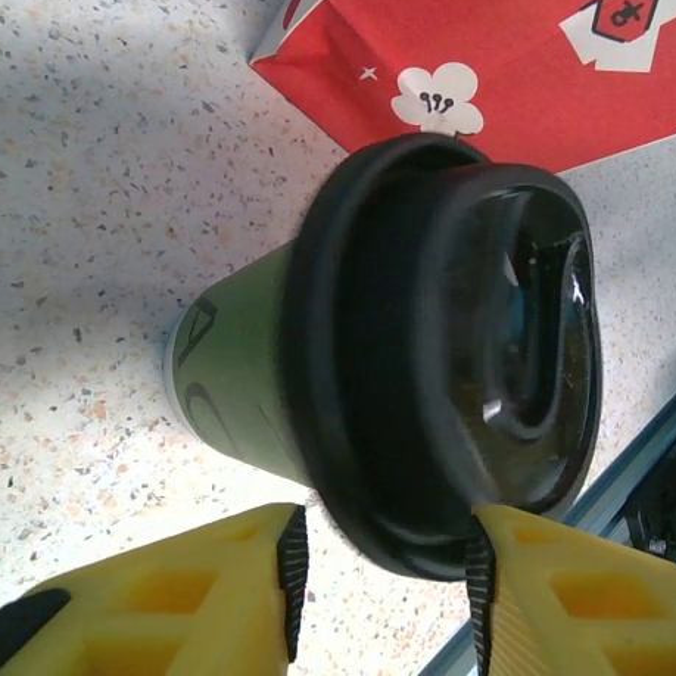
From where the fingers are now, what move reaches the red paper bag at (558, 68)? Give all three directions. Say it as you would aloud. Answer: Right: six centimetres, then up: six centimetres, then forward: fourteen centimetres.
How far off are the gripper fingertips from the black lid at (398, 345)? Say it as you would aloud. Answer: Three centimetres.
